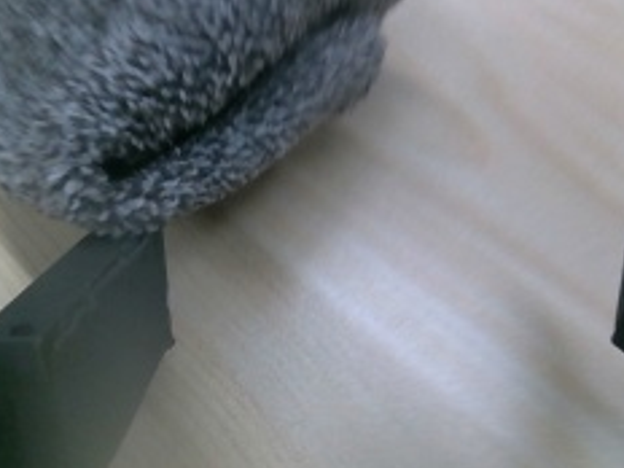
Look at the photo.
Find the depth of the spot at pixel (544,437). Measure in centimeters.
10.9 centimeters
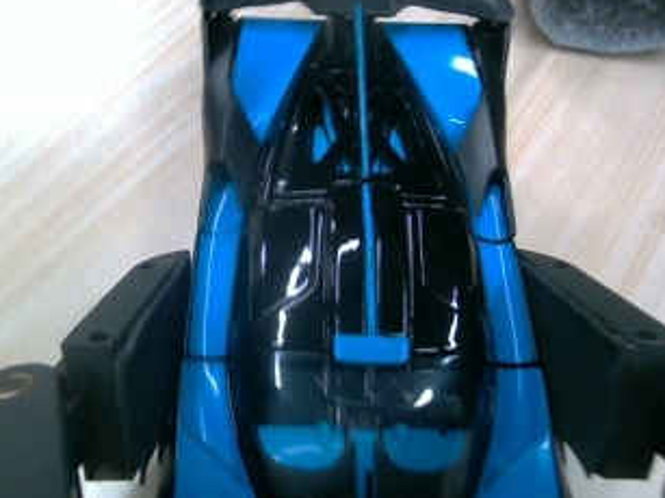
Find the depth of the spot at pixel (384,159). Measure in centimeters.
8.4 centimeters
